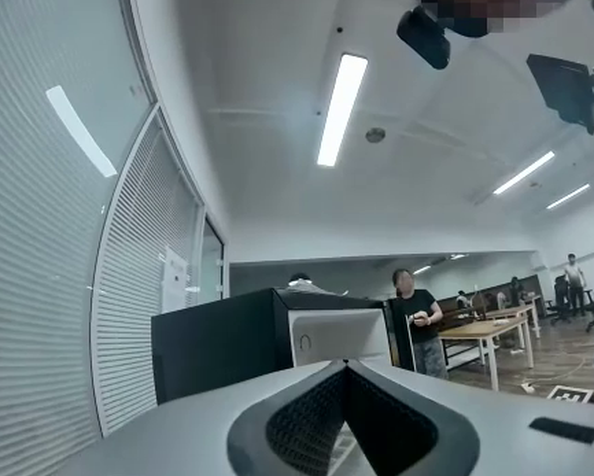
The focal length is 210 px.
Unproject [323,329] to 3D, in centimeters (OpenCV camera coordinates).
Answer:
(6.7, 25.9, 54.8)

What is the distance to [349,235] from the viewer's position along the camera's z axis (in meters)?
3.210

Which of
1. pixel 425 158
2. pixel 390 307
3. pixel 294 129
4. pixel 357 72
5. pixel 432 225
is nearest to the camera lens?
pixel 390 307

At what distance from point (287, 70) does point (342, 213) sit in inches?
84.51

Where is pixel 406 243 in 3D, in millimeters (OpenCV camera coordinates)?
(1866, 70, 3232)

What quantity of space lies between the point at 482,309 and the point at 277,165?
469.3 cm

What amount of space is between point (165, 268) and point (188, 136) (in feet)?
3.534

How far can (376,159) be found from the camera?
3121 millimetres

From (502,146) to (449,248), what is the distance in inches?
88.57

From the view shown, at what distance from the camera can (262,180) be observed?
11.075 ft

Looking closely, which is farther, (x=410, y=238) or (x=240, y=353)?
(x=410, y=238)

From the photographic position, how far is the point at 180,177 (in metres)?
1.560

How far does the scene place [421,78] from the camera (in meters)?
1.982

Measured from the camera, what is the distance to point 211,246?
2.477m

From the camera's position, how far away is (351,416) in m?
0.084

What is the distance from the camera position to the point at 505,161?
2.745 meters

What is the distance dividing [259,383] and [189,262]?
1.778m

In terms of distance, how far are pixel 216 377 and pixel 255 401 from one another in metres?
0.190

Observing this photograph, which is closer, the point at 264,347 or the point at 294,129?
the point at 264,347

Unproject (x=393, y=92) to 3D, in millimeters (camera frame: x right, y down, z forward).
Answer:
(1131, -1920, 2229)

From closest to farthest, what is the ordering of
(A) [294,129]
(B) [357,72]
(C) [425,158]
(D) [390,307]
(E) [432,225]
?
1. (D) [390,307]
2. (B) [357,72]
3. (A) [294,129]
4. (C) [425,158]
5. (E) [432,225]

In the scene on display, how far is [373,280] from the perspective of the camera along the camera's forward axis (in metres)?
4.121
